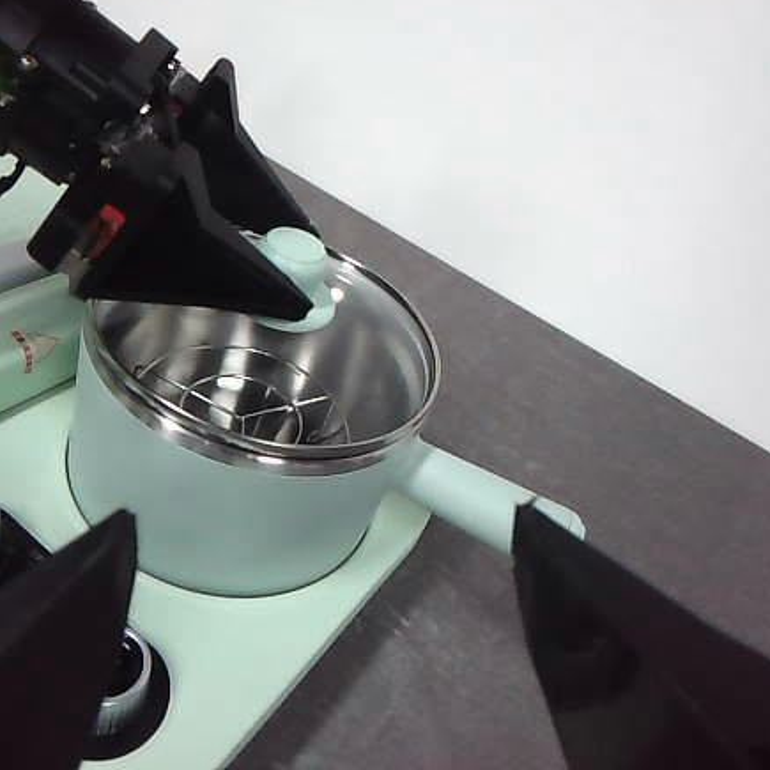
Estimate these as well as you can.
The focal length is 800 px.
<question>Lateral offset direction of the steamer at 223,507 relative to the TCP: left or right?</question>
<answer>left</answer>
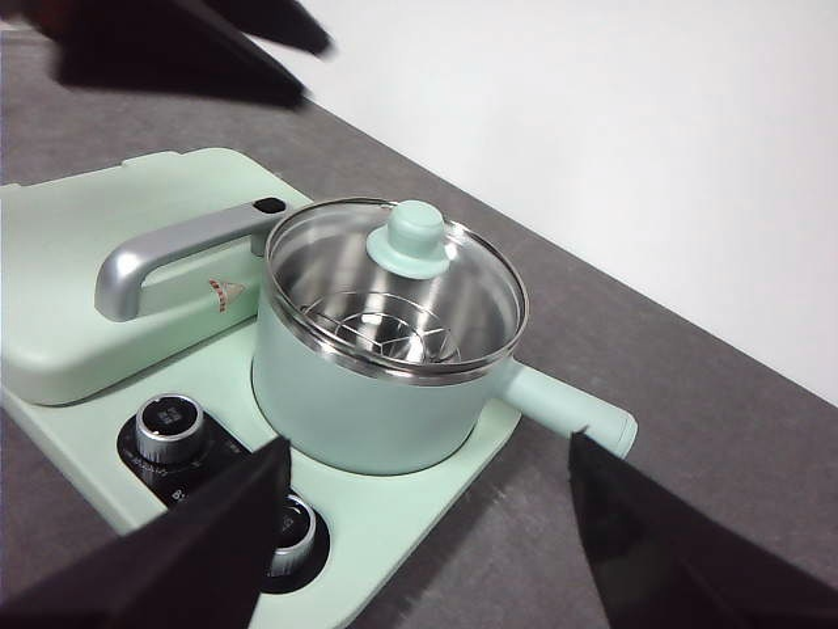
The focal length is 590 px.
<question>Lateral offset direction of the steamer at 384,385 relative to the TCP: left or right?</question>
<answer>left</answer>
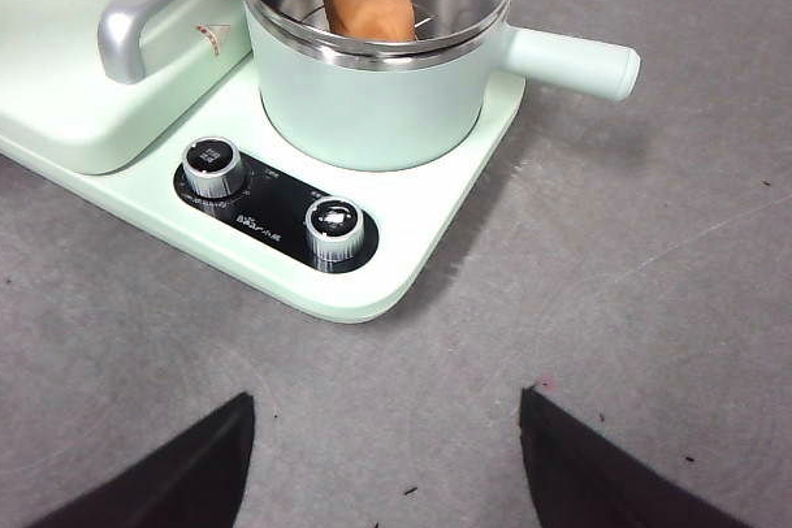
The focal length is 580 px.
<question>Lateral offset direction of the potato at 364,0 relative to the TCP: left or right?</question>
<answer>left</answer>
